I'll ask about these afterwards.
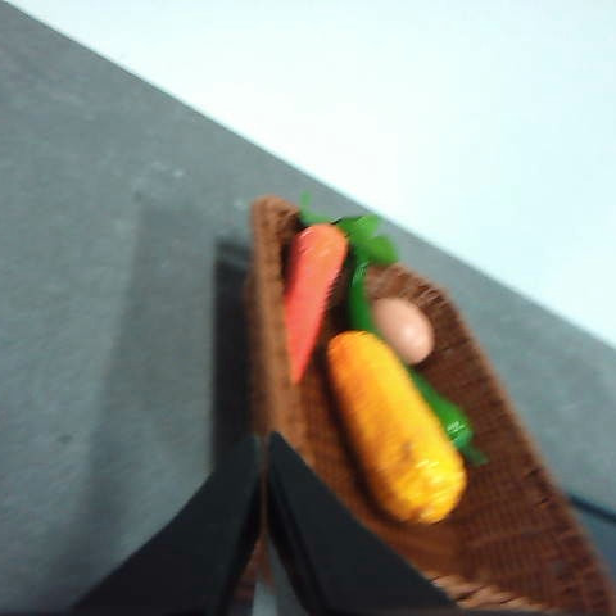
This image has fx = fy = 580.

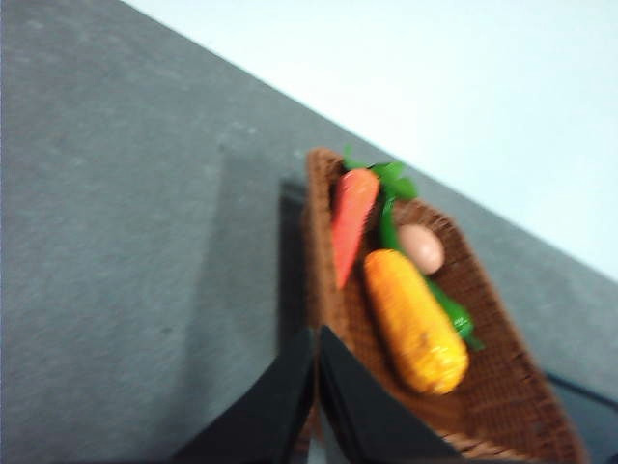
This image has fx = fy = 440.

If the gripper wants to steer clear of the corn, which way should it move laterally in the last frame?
left
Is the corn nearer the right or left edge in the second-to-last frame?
right
